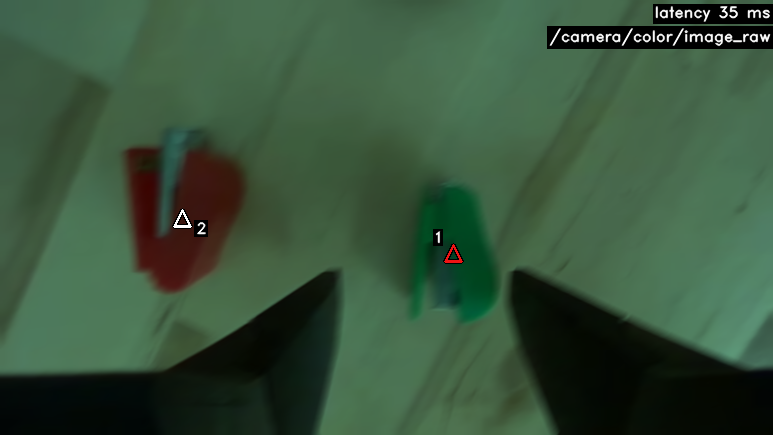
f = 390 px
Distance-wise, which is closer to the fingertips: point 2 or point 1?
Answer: Pretty sure it's point 1.
